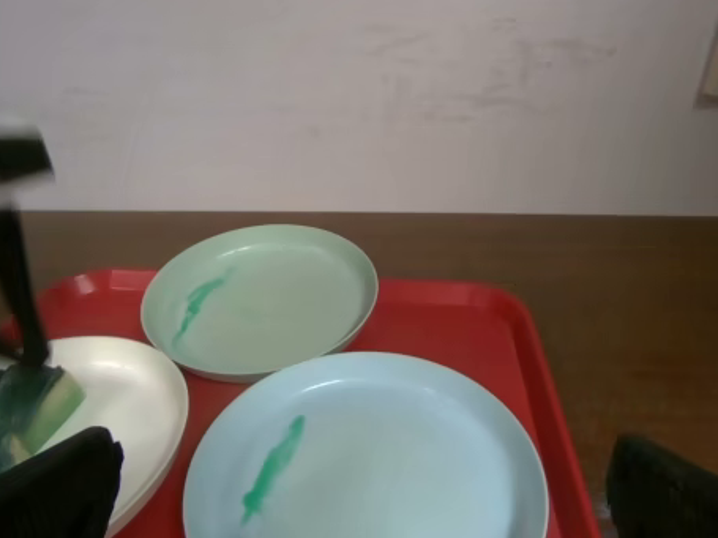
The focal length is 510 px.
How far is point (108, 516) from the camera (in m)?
0.094
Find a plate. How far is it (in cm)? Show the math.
Pixel: (366, 458)
Opposite edges: (196, 452), (537, 452)
Apparent size = 537 - 196 = 341 px
True size ≈ 18.8 cm
Distance from the camera = focal length * true size / apparent size = 510 * 18.8 / 341 = 28.1 cm
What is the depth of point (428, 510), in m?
0.267
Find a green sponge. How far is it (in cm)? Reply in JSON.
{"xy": [37, 395], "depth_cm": 30.7}
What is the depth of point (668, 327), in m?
0.414
